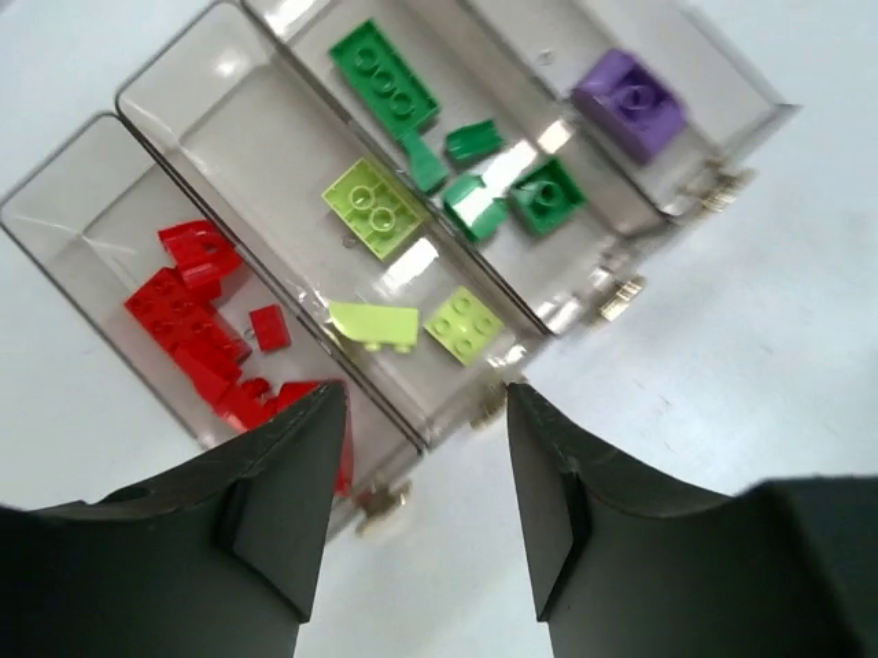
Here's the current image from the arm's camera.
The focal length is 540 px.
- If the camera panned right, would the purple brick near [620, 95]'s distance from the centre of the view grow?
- no
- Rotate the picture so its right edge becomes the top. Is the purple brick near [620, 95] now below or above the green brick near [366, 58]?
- above
